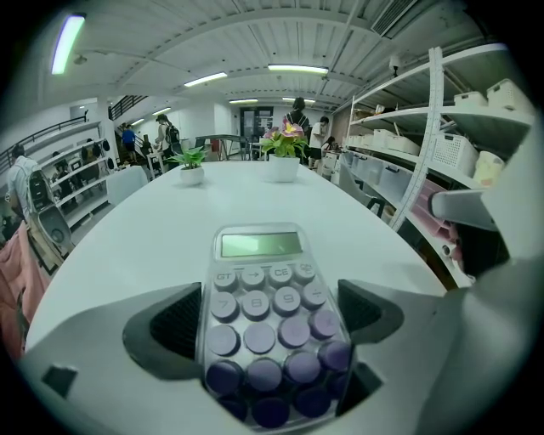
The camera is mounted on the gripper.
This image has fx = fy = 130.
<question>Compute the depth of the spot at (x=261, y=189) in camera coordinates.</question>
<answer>30.0 centimeters.</answer>
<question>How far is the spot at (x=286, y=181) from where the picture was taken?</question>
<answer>34.3 centimeters.</answer>
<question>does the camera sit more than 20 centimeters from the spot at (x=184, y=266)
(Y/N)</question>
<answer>N.</answer>
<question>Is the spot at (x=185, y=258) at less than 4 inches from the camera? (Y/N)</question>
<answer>N.</answer>
